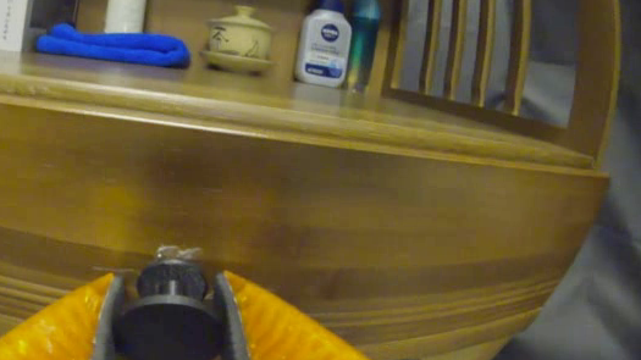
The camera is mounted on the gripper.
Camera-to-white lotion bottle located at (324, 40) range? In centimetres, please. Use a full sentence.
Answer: The distance from the camera to the white lotion bottle located at (324, 40) is 45.7 centimeters.
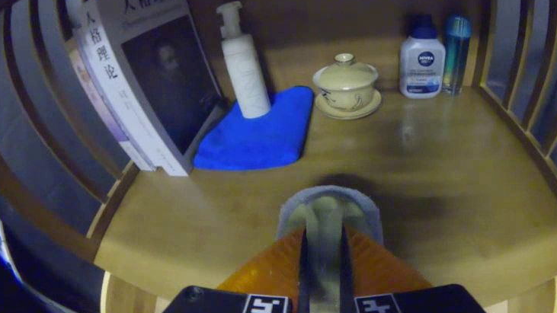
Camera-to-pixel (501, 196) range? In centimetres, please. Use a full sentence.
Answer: The distance from the camera to pixel (501, 196) is 15.8 centimeters.
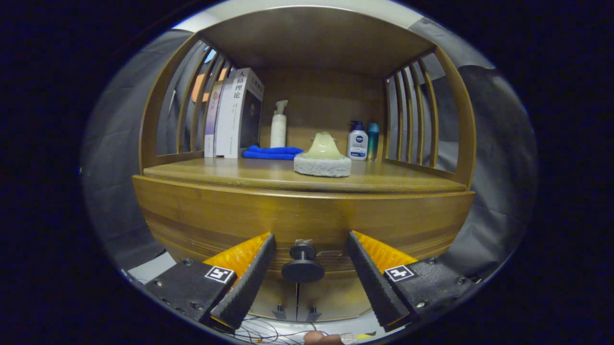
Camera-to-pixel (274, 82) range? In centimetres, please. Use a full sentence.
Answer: The distance from the camera to pixel (274, 82) is 43.3 centimeters.
